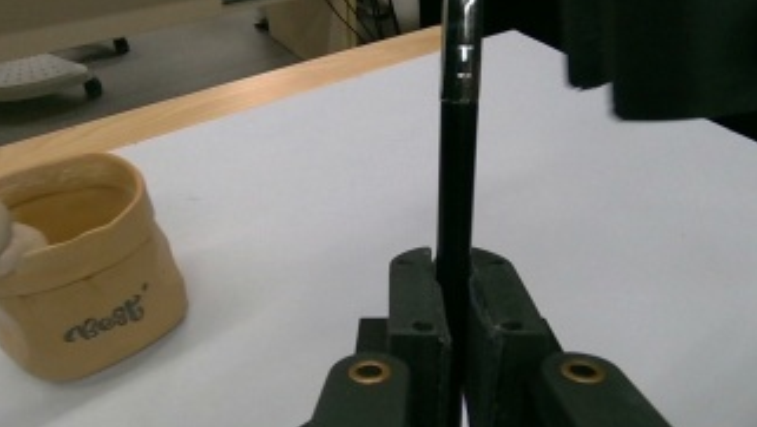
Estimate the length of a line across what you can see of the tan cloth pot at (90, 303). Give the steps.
Actual span ≈ 9.6 cm
Edges: (30, 169), (109, 364)
Span in the image = √((109 - 30)² + (364 - 169)²) = 210 px
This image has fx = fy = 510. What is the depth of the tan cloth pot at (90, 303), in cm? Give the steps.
Distance = focal length · actual span / span in the image = 510 · 9.6 / 210 = 23.3 cm
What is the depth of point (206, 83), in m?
1.78
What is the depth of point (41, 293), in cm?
20.3
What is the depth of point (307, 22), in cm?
178.1
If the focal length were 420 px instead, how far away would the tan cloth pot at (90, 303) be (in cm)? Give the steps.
Distance = focal length · actual span / span in the image = 420 · 9.6 / 210 = 19.2 cm
